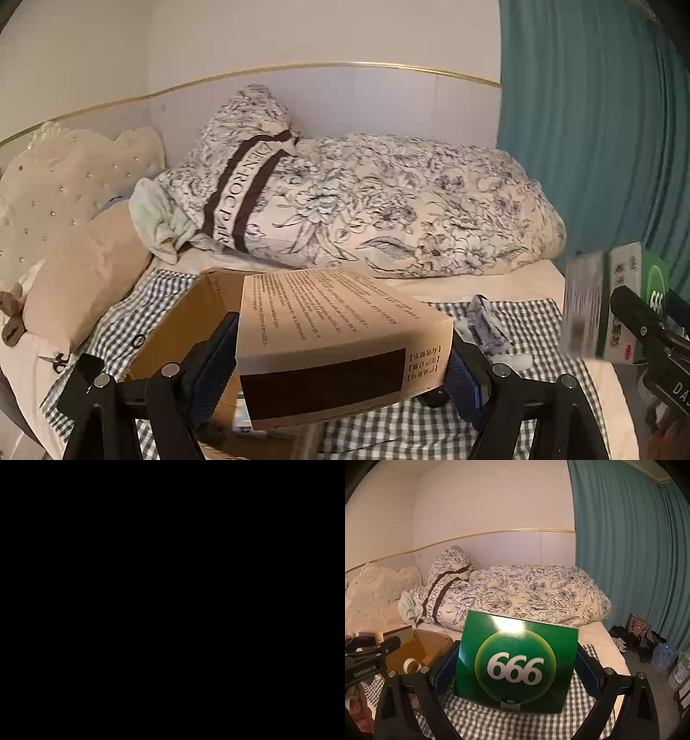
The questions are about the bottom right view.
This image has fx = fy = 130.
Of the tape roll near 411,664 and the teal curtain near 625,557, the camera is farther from the teal curtain.
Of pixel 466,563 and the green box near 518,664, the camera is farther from pixel 466,563.
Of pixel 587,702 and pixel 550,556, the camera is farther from pixel 550,556.
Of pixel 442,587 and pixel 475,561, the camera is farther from pixel 475,561.
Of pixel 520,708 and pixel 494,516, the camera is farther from pixel 494,516.
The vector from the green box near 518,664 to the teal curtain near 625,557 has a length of 163 cm.
